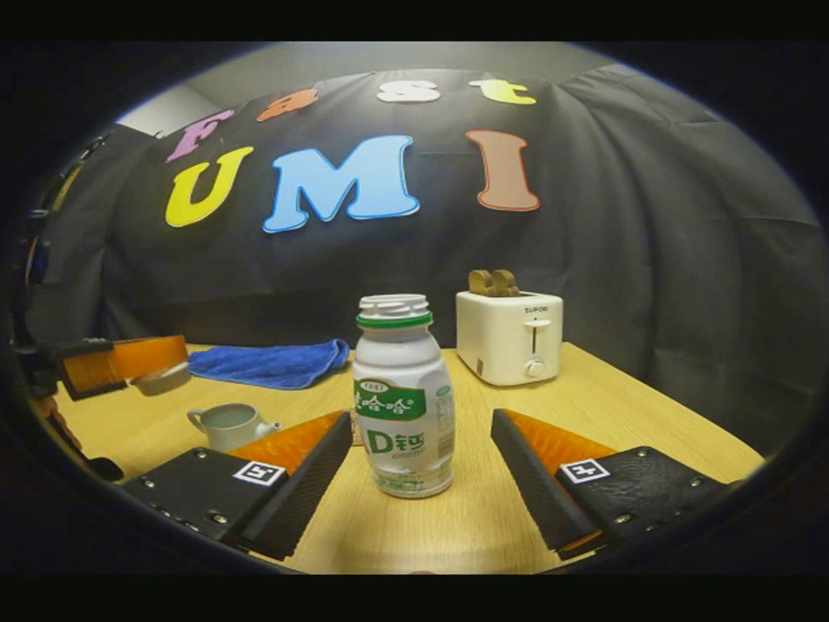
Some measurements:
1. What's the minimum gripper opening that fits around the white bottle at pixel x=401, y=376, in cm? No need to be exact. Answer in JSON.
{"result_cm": 6}
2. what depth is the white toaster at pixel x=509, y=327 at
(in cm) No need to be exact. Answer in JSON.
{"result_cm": 36}
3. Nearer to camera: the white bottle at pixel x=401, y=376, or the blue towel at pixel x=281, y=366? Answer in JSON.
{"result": "white bottle"}
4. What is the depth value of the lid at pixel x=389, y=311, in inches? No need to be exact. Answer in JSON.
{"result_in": 5}
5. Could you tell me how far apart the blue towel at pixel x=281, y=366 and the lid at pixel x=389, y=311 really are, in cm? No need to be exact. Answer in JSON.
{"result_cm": 40}
